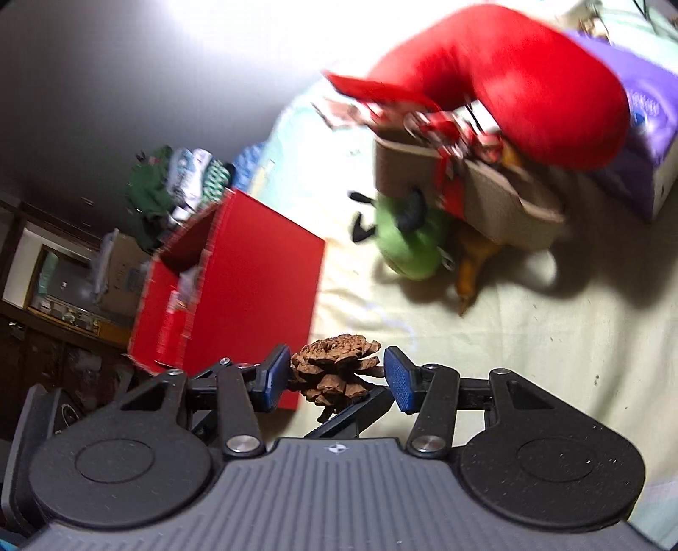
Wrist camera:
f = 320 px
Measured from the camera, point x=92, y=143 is 86.1 centimeters away.
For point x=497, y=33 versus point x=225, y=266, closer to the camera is point x=497, y=33.
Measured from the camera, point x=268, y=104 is 68.0 centimeters away.
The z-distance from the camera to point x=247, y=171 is 71.5 centimeters.
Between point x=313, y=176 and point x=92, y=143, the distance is 107.1 centimeters.
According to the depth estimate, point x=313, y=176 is 44.6 centimeters from the camera.
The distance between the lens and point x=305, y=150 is 49.6 centimeters.
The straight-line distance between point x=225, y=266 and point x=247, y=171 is 52.7 centimeters.
